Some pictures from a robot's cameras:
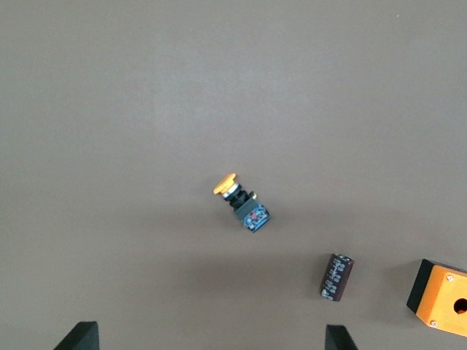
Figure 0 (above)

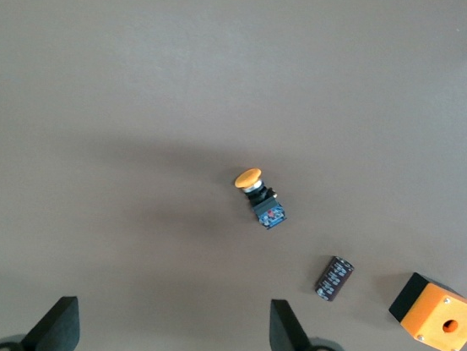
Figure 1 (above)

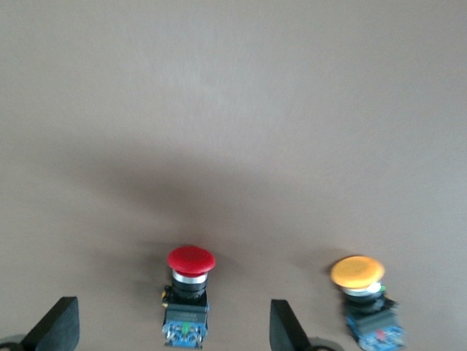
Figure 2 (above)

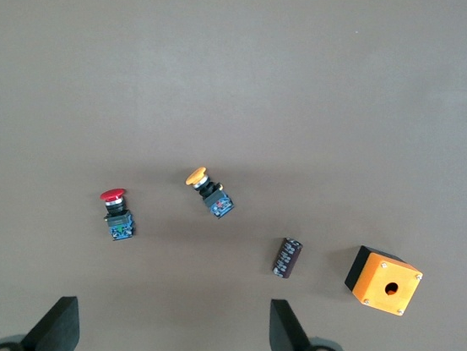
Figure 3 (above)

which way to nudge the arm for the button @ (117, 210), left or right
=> left
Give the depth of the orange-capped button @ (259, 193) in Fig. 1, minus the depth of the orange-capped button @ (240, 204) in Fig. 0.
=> -81 mm
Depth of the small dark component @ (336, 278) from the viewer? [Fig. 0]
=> 531 mm
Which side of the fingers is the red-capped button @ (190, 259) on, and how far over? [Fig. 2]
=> 5 mm right
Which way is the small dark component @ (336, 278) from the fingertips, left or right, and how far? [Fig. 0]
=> 146 mm right
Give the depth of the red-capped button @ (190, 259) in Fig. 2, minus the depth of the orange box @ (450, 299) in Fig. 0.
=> -236 mm
